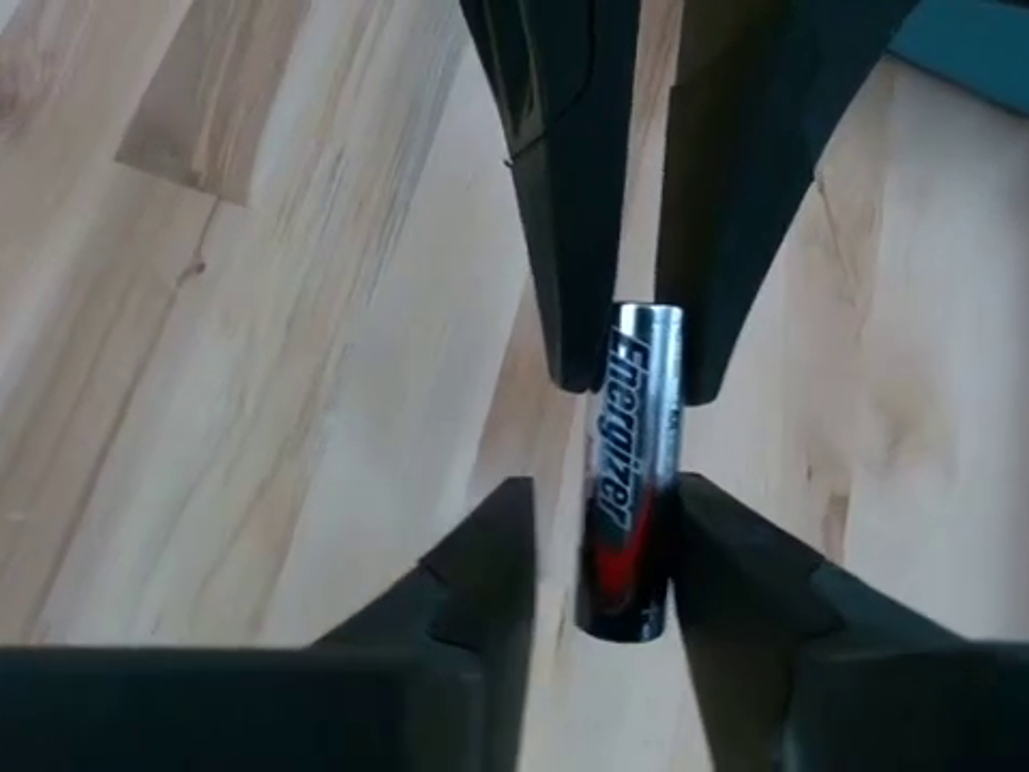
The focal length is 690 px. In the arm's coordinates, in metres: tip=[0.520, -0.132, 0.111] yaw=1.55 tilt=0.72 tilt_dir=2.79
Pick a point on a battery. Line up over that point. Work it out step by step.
Battery: at (637, 399)
Going straight down, the gripper lands at: (594, 508)
Offset right in the image ~ 0.000 m
Offset up in the image ~ 0.012 m
Image right, in the arm's axes = (cos(yaw), sin(yaw)) = (cos(1.55), sin(1.55)) = (0.021, 1.000)
Image up, in the arm's axes = (-sin(yaw), cos(yaw)) = (-1.000, 0.021)
Move = offset right * image right + offset up * image up = 0.000 * (0.021, 1.000) + 0.012 * (-1.000, 0.021) = (-0.012, 0.000) m
Goal = tip + move = (0.520, -0.132) + (-0.012, 0.000) = (0.508, -0.132) m
Distance to move = sqrt((-0.012)**2 + 0.000**2) = 0.012 m
Already lined up (within 0.02 m)? 0.012 < 0.02, so yes
